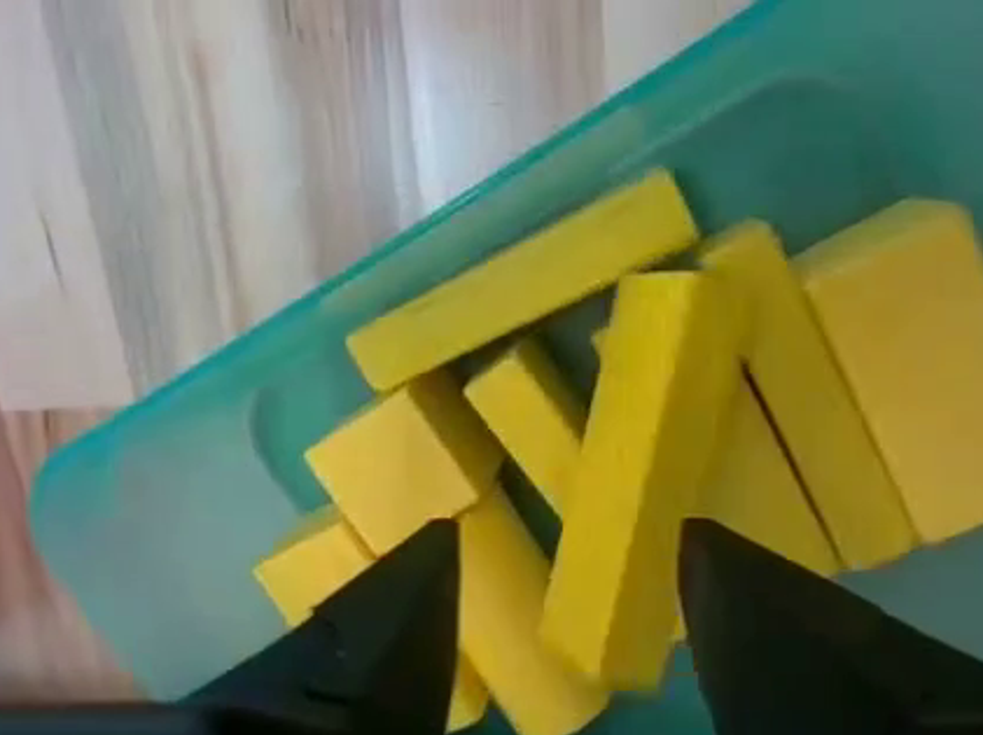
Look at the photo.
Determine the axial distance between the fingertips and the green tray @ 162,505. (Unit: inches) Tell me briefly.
4 inches along the approach axis.
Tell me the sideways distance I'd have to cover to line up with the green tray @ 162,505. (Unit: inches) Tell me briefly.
4 inches to the left, more or less.
